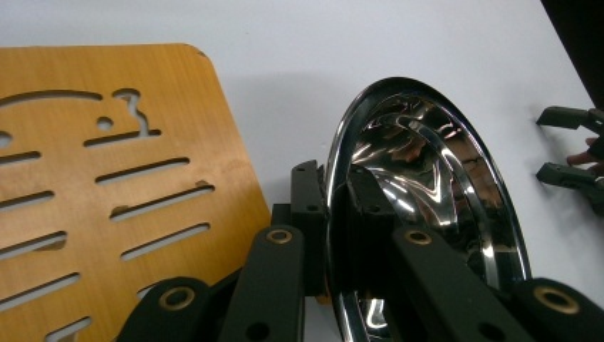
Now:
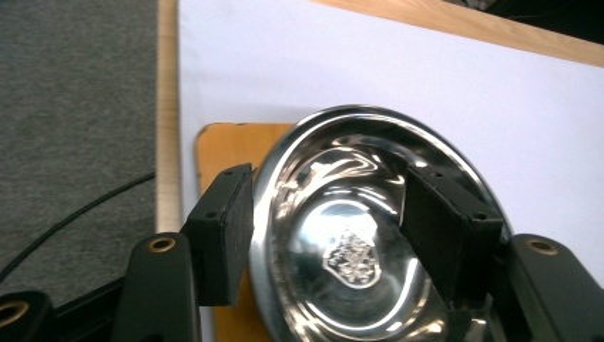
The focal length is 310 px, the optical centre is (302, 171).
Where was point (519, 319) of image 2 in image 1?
on the gripper
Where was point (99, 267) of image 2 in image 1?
out of view
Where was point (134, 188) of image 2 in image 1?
out of view
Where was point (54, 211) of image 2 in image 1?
out of view
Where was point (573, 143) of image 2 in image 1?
[447, 55]
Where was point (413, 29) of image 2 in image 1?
out of view
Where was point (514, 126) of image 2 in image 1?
[383, 37]
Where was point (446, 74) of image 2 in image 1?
out of view
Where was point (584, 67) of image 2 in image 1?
out of view
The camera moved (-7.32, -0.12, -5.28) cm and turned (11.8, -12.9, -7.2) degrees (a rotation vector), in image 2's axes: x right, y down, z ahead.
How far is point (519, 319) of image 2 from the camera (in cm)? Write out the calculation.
In image 1: it moves with the camera, so can't triangulate
Estimated depth ≈ 6.2 cm
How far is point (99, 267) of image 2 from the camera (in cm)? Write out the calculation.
In image 1: out of view, so can't triangulate
Estimated depth ≈ 72.2 cm
